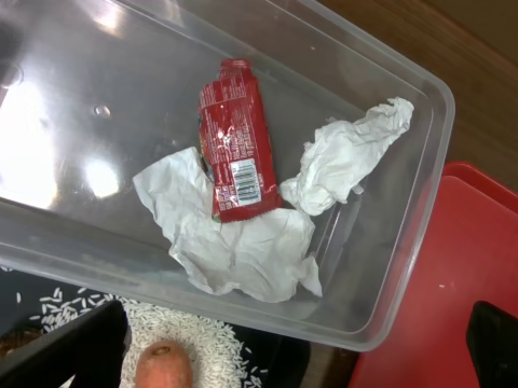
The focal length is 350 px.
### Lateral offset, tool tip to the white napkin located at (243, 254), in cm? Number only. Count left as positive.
4.2

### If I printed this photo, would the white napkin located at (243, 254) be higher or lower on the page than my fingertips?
higher

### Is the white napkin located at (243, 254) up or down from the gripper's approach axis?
down

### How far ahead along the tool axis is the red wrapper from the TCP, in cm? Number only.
17.1

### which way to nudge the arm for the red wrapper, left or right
left

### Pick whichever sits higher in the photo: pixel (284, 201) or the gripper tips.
pixel (284, 201)

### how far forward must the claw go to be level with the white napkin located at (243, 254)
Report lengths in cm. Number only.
14.3

